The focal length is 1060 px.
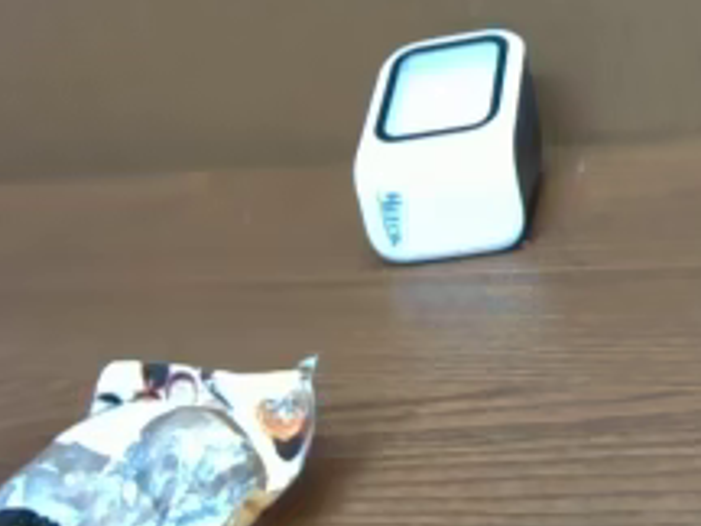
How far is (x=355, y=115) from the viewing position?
763 mm

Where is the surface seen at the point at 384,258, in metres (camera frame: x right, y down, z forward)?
(0.022, -0.003, 0.609)

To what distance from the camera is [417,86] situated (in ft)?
1.99

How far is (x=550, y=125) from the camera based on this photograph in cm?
68.6

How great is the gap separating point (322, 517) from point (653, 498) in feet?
0.42

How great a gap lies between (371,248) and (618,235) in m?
0.15

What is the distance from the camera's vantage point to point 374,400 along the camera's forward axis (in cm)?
48.3

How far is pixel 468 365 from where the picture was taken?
0.48m

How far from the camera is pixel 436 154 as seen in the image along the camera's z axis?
55.9 centimetres

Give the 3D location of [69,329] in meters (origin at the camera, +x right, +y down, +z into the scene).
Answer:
(-0.154, 0.036, 0.655)

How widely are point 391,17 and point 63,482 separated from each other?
0.38 meters

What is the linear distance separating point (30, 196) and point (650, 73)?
0.51 metres

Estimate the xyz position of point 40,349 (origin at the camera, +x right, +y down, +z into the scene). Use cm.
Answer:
(-16.7, 4.6, 64.4)

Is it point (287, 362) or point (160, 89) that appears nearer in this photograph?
point (287, 362)

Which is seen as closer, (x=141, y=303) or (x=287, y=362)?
(x=287, y=362)

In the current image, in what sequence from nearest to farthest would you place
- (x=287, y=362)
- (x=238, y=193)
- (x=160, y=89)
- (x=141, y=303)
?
(x=287, y=362)
(x=141, y=303)
(x=238, y=193)
(x=160, y=89)

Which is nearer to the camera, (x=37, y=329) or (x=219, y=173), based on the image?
(x=37, y=329)

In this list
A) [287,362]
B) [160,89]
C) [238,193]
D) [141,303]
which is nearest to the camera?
[287,362]

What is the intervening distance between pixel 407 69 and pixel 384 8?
0.331ft

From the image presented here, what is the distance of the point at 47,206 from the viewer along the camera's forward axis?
2.871 ft

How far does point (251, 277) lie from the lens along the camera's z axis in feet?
2.10

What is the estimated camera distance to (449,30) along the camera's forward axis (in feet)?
2.25

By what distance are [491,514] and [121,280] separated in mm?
367
